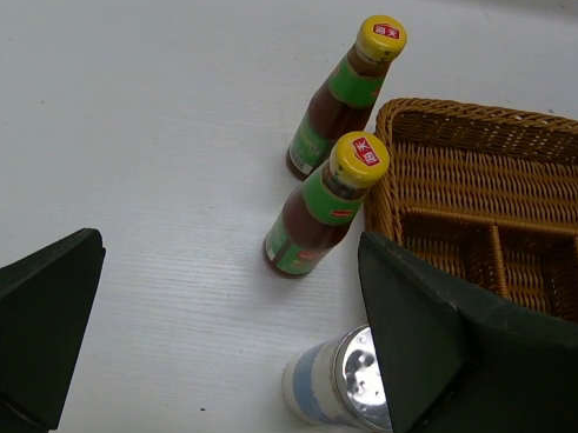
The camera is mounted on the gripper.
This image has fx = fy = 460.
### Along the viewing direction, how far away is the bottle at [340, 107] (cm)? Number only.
36.8

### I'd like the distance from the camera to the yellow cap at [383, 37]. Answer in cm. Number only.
31.2

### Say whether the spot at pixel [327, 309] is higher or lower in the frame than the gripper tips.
lower

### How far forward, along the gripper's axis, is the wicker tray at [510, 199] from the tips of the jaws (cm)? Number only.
22.2

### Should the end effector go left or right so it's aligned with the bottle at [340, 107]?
right

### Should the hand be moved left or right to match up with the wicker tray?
right

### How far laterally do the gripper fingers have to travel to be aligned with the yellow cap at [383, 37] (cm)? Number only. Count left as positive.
-9.8

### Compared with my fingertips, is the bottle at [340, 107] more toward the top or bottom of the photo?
top

